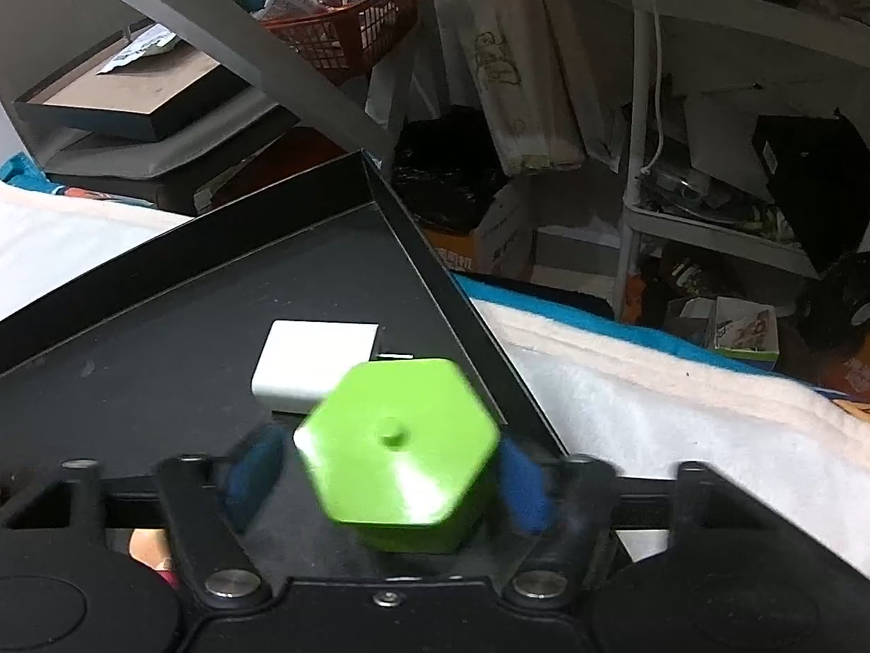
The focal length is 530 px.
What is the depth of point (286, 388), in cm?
19.4
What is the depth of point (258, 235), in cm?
27.6
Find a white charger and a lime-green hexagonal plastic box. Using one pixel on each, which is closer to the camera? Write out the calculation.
White charger: at (304, 361), depth ≈ 19.9 cm
Lime-green hexagonal plastic box: at (398, 446), depth ≈ 13.6 cm
Depths: 13.6 < 19.9
Closer to the camera: lime-green hexagonal plastic box
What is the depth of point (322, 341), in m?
0.203
